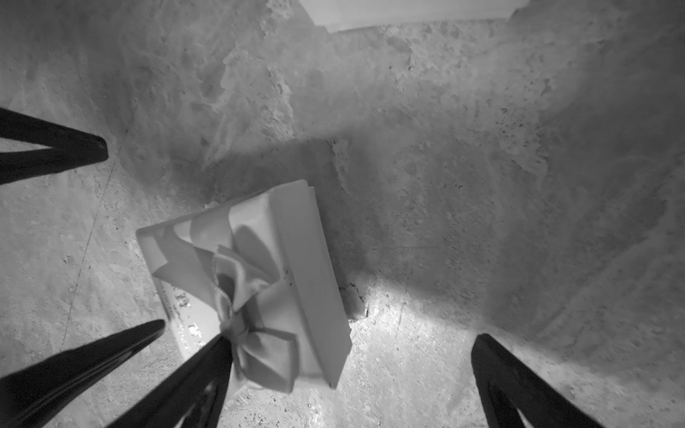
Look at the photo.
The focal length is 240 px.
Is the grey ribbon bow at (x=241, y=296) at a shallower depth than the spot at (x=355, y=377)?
Yes.
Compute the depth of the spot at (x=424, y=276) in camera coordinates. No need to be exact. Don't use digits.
Eleven centimetres.
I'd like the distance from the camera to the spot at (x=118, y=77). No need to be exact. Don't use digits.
Fourteen centimetres.
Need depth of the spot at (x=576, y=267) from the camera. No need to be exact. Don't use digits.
Ten centimetres.
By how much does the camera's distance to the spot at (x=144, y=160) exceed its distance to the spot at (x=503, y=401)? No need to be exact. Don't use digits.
Seven centimetres.
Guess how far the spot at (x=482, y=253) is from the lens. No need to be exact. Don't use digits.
Eleven centimetres.
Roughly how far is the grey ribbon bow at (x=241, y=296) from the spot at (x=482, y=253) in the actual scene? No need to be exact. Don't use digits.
Ten centimetres.
